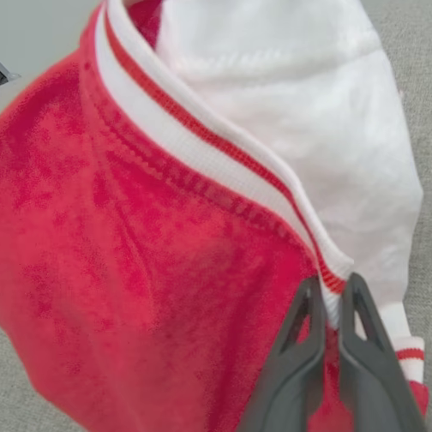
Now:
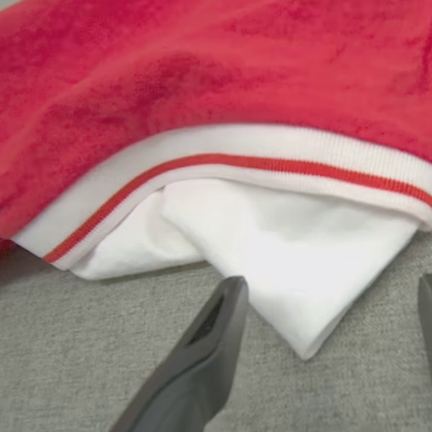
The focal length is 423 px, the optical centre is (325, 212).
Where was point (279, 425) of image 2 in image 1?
out of view
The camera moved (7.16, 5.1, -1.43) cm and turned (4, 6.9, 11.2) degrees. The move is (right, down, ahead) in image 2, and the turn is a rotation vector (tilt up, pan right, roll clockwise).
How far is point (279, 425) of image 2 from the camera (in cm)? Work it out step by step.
In image 1: out of view, so can't triangulate
Depth by eye ≈ 9.7 cm
